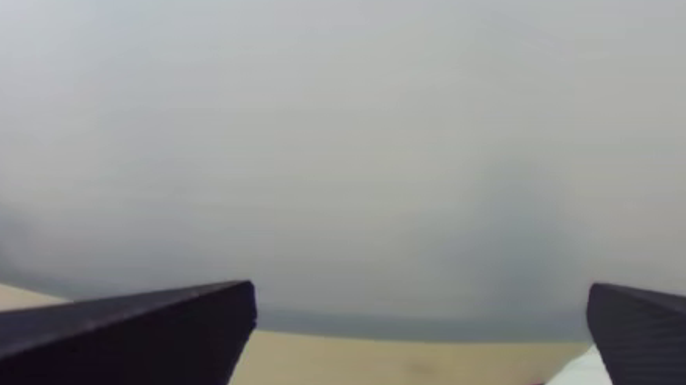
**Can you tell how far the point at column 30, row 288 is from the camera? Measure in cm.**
88.0

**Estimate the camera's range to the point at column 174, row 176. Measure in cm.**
68.7

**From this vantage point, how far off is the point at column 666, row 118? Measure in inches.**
20.4

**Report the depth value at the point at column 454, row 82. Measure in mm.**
553

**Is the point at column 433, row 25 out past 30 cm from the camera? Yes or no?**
Yes.

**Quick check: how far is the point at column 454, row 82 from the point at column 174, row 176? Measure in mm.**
379

